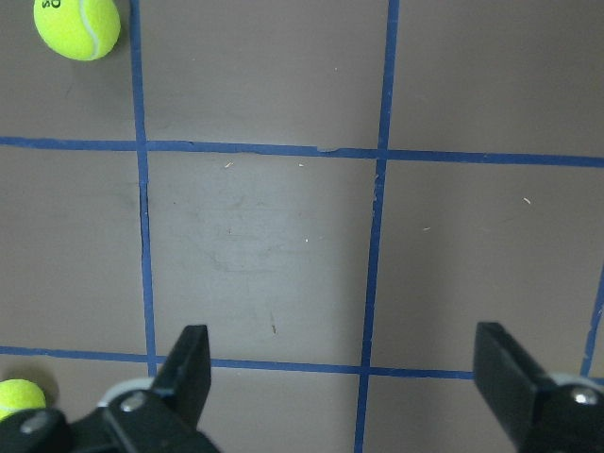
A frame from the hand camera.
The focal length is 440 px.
distant one of the spot at (361, 73), the spot at (340, 390): The spot at (340, 390)
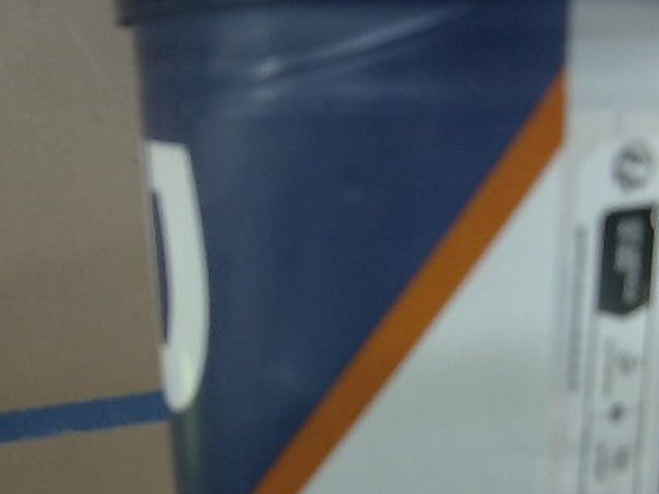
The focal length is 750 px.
distant one of the spot at (52, 196), the spot at (371, 166): The spot at (52, 196)
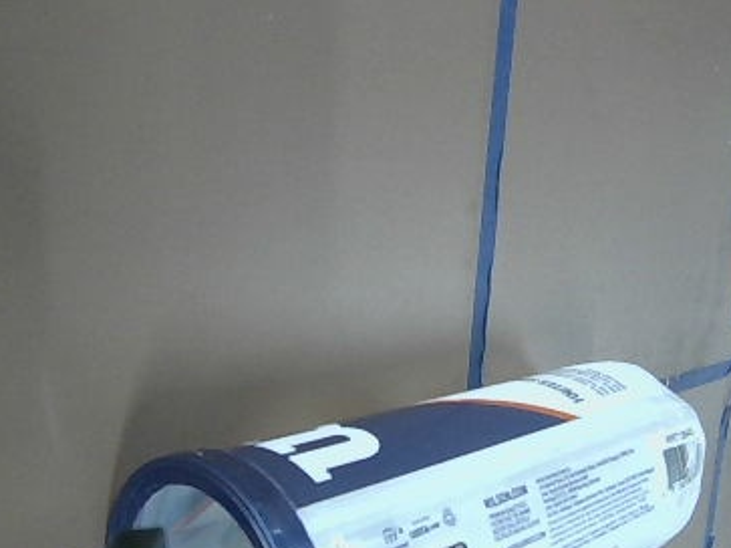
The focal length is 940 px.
distant one of the spot at (343, 254), the spot at (232, 81): The spot at (343, 254)
